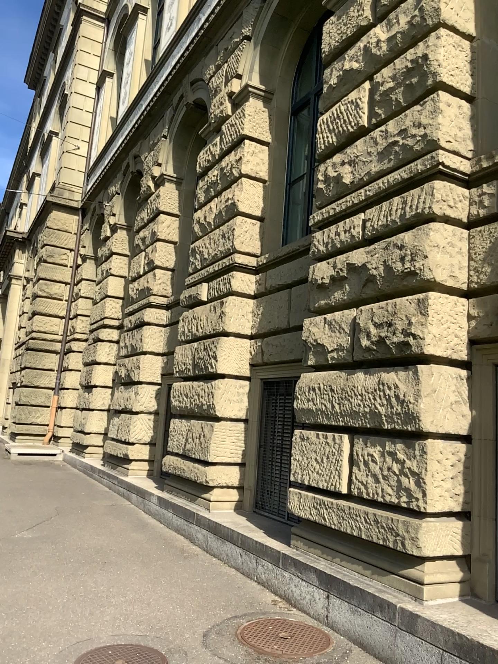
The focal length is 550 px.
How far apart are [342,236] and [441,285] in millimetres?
1167

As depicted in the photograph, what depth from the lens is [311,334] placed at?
191 inches

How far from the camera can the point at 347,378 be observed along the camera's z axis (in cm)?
434

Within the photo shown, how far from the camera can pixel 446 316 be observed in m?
3.84

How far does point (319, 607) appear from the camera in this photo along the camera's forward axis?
414 centimetres

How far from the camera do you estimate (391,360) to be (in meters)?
4.05

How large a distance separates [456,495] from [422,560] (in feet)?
1.55

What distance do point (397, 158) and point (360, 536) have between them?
9.52 ft

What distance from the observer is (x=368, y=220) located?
4.53m

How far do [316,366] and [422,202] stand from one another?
1.61 metres

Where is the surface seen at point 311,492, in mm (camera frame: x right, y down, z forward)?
(521, 1384, 4555)

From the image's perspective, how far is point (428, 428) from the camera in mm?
3699

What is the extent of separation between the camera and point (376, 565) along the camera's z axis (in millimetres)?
3838

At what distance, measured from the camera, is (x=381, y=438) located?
3977 millimetres

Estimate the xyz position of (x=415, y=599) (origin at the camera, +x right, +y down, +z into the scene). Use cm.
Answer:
(104, 172, 346)

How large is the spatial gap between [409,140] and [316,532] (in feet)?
10.5

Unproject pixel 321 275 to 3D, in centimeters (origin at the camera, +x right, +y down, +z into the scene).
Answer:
(66, -44, 492)
